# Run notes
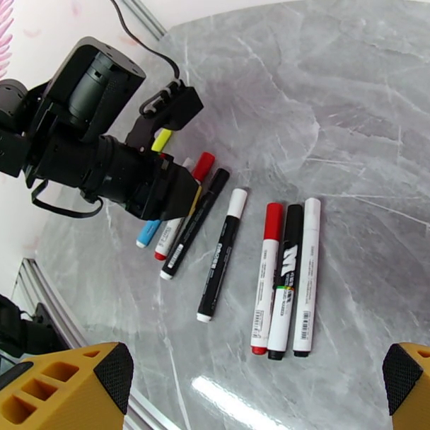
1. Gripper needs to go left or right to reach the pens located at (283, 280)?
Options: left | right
right
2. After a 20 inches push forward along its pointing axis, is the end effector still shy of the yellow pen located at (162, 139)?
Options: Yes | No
No
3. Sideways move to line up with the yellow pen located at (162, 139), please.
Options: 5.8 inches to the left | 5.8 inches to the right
5.8 inches to the left
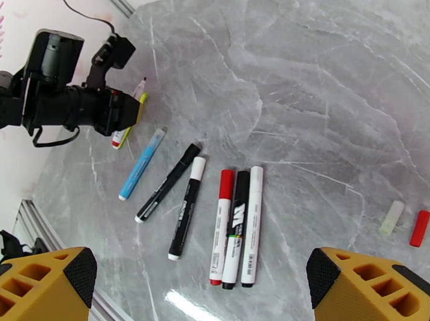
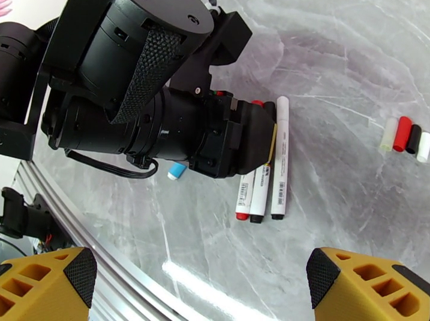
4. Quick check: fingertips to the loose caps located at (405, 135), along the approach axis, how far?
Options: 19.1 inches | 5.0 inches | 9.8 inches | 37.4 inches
5.0 inches
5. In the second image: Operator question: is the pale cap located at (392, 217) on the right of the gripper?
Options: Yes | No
Yes
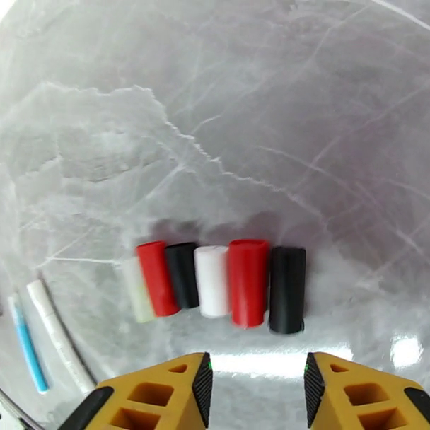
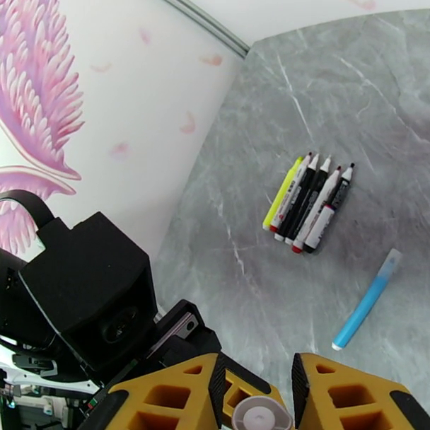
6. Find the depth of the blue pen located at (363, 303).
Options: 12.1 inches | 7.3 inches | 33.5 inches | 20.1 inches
12.1 inches
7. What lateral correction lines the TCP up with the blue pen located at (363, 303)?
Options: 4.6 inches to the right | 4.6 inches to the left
4.6 inches to the right
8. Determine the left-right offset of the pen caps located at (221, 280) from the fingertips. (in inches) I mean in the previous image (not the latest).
0.7 inches to the left.
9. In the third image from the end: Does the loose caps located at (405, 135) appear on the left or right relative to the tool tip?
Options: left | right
right
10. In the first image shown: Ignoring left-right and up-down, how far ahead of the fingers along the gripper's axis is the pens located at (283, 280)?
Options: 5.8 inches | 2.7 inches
5.8 inches
